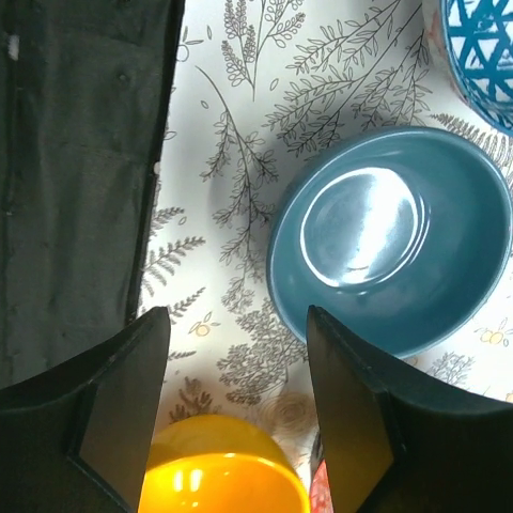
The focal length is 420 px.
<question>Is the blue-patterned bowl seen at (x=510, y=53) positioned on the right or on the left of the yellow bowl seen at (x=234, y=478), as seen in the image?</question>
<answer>right</answer>
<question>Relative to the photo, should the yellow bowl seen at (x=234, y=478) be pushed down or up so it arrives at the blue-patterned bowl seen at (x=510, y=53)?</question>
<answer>up</answer>
